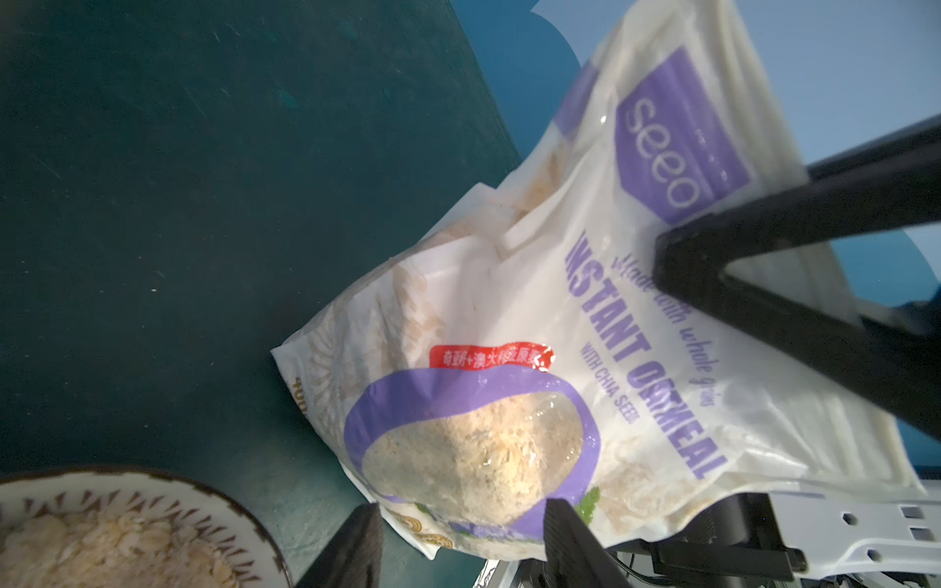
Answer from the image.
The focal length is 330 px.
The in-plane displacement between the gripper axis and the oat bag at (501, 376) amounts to 1.1 cm right and 2.7 cm up.
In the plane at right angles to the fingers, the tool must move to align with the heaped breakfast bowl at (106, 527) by 10.0 cm left and 0.2 cm down.
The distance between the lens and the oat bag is 10.1 cm.
